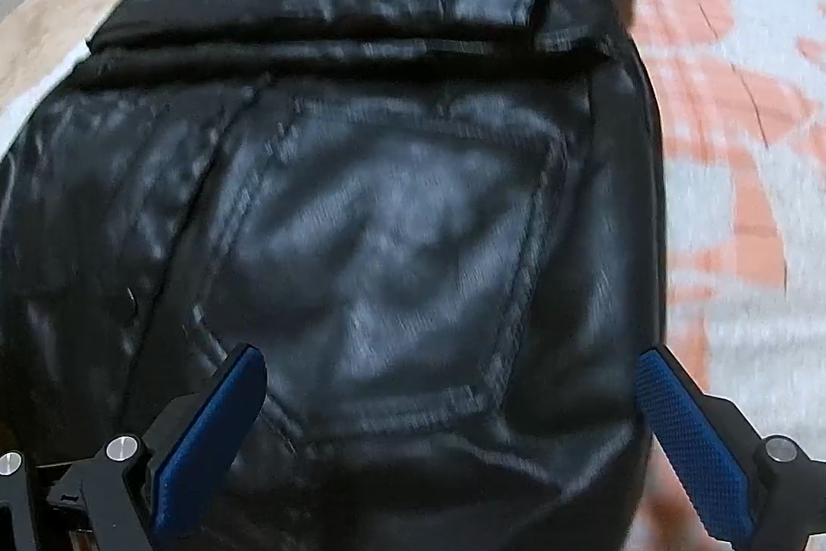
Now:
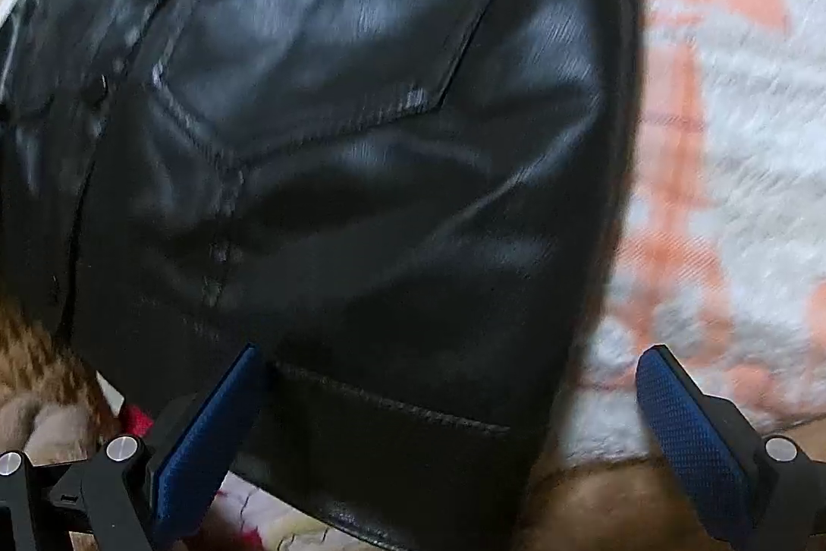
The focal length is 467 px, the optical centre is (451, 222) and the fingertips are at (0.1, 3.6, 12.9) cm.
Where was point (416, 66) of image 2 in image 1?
[471, 367]
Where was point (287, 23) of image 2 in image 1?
[334, 287]
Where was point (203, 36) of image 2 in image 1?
[244, 284]
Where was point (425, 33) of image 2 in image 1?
[475, 326]
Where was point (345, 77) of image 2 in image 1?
[401, 366]
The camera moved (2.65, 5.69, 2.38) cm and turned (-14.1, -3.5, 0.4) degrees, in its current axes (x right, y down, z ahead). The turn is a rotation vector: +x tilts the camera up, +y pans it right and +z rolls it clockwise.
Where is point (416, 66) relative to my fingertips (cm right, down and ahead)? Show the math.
Same point in image 1: (471, 367)
Lens distortion: small
With the camera's turn undone = (471, 367) rotated by (14.1, 3.5, -0.4) degrees = (499, 248)
Shift in y = 248 - 66 = 182 px
Pixels from centre = 248 - 222 = 26 px
Depth = (focal length × move down - pixels from centre × move ahead) / shift = (467 × 5.69 - 26 × 2.38) / 182 = (2657.23 - 61.88) / 182 = 2595.35 / 182 = 14.3 cm
Right of the camera ≈ -1.1 cm
Down from the camera ≈ -5.0 cm
Offset = (right, down, depth) - fingertips = (-1.1, -5.0, 14.3) - (0.1, 3.6, 12.9) = (-1.2, -8.6, 1.4) cm
Between the fingers? no
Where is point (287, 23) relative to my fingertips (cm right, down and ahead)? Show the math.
Same point in image 1: (334, 287)
Lens distortion: too large to triangulate
Depth ≈ 15.4 cm
Right of the camera ≈ -6.1 cm
Down from the camera ≈ -7.4 cm
Offset = (right, down, depth) - fingertips = (-6.1, -7.4, 15.4) - (0.1, 3.6, 12.9) = (-6.2, -11.0, 2.5) cm
Between the fingers? no
